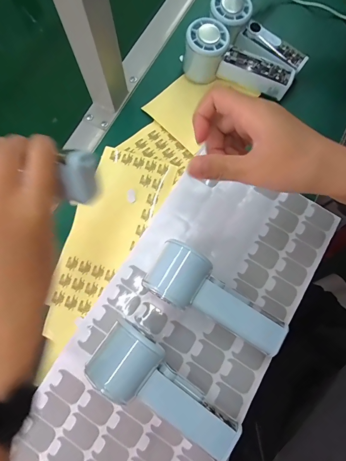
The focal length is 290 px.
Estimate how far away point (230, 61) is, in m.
0.374
